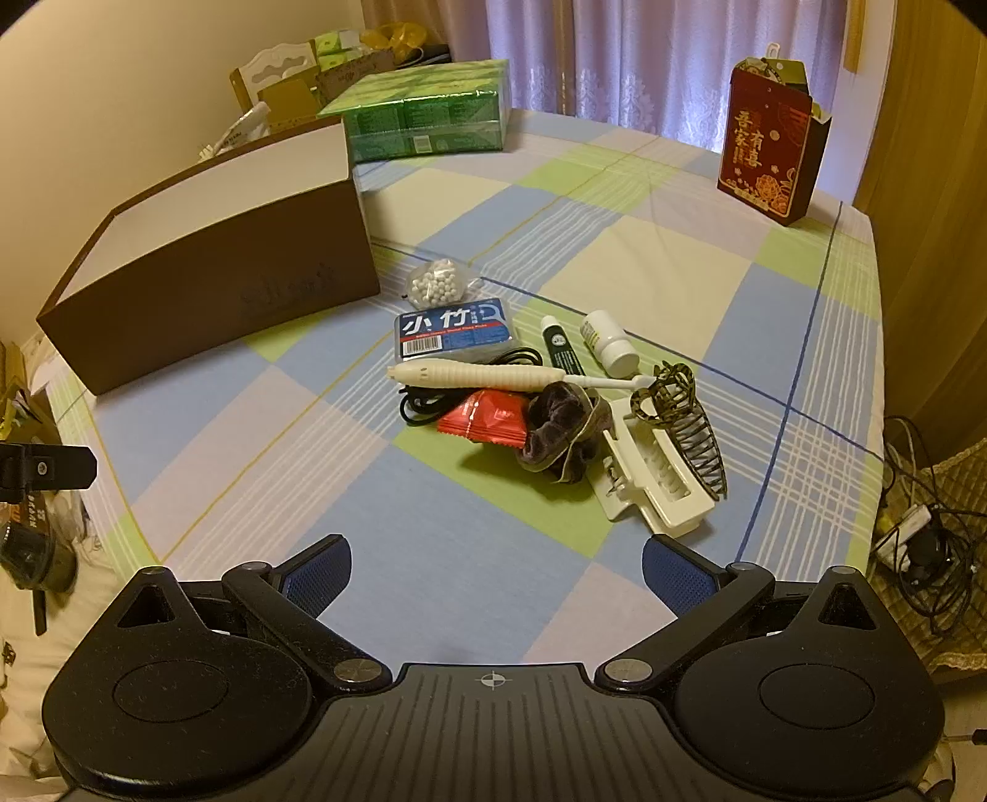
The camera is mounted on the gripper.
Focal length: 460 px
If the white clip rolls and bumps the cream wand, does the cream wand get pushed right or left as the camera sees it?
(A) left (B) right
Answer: A
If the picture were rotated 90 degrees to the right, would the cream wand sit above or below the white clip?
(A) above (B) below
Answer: A
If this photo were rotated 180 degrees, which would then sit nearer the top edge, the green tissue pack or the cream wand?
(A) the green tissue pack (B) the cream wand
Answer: B
